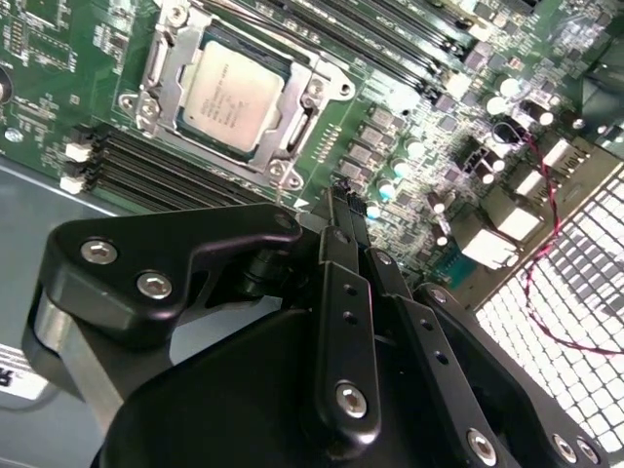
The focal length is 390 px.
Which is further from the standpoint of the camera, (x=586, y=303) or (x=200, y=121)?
(x=200, y=121)

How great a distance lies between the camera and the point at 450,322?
10.8 cm

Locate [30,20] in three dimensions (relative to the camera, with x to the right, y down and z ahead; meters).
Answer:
(-0.129, -0.098, 0.176)

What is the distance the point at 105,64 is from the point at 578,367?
244mm

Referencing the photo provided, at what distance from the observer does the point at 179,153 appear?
0.683ft

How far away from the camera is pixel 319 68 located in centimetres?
17.9

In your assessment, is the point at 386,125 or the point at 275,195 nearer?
the point at 386,125

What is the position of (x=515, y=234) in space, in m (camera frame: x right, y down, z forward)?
(0.102, 0.001, 0.192)

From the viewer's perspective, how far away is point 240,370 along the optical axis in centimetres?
6.8

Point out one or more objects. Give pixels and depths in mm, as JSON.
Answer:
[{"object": "cpu", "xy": [232, 95], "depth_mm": 182}]

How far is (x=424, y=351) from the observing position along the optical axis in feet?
0.27

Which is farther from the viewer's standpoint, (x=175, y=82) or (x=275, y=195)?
(x=275, y=195)

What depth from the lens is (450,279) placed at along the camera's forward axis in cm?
23.5

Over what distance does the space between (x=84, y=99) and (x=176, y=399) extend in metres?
0.19

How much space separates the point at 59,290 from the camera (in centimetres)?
6.7

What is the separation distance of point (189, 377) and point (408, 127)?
0.17m

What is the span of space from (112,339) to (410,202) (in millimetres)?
178

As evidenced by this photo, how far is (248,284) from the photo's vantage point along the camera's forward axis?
0.350ft
